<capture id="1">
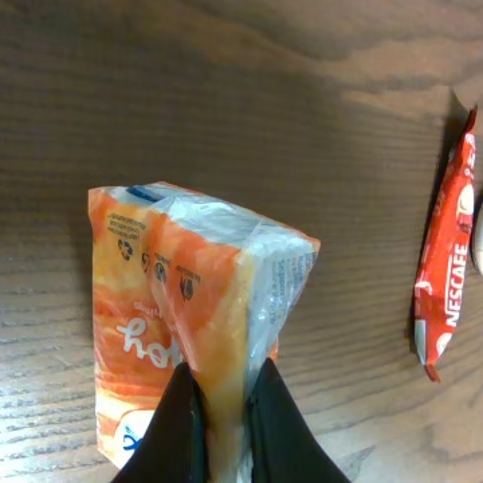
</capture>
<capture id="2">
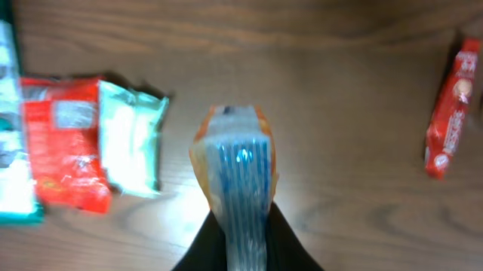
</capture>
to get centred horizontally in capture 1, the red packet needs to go left.
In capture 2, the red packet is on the right.
